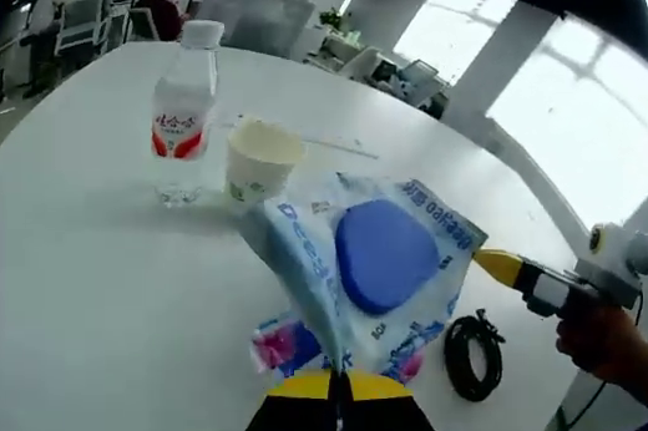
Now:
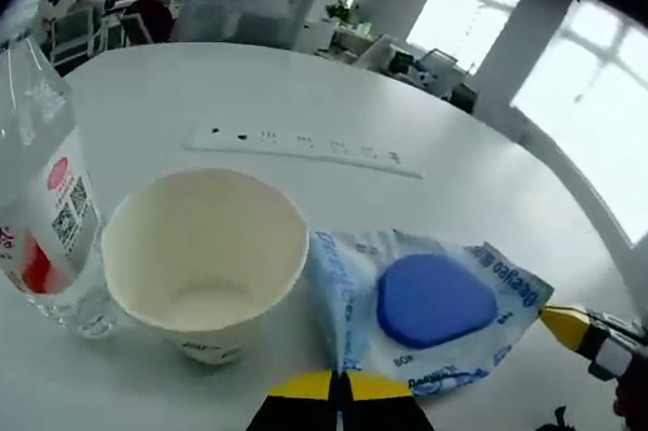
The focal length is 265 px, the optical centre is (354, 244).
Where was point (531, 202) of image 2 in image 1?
[468, 182]
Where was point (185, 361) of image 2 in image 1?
[231, 221]
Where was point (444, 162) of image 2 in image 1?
[395, 147]
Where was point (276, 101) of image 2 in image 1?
[280, 99]
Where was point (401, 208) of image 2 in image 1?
[359, 168]
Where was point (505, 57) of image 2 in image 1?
[484, 70]
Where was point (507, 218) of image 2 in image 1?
[440, 186]
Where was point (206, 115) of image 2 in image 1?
[234, 104]
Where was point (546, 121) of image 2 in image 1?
[518, 131]
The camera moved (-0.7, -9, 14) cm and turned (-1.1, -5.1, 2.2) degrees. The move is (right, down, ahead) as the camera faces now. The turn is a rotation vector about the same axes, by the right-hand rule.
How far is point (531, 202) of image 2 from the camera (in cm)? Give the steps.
Match in image 1: (468, 182)
Lens distortion: too large to triangulate
Depth ~ 38.8 cm
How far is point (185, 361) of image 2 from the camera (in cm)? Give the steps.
Match in image 1: (231, 221)
Lens distortion: too large to triangulate
Depth ~ 11.6 cm
